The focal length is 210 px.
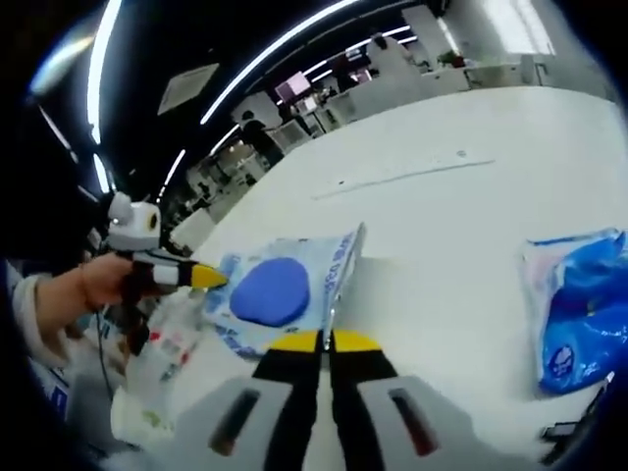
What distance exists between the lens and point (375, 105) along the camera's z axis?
93.8 centimetres

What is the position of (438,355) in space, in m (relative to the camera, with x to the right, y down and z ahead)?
(0.068, 0.068, 0.093)

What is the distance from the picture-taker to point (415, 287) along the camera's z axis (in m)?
0.136

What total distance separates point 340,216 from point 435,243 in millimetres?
134

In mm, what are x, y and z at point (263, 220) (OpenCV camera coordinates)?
(-122, -40, 409)

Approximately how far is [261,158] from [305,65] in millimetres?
3040

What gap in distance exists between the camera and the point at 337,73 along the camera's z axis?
225.5 cm

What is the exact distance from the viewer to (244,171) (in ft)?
13.943

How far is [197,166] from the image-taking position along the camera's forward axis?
4.697 meters

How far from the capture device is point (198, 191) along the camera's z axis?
497.3cm

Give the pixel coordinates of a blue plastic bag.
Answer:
(576, 310)

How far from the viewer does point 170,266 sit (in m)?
0.198

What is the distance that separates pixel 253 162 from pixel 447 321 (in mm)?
4384

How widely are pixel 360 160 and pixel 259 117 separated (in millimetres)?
5926

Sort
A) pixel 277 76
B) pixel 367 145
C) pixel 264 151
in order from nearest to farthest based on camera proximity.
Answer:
pixel 367 145 → pixel 264 151 → pixel 277 76

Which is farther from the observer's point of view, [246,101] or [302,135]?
[246,101]

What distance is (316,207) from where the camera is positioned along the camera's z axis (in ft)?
1.048

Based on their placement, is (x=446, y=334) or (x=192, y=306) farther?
(x=192, y=306)
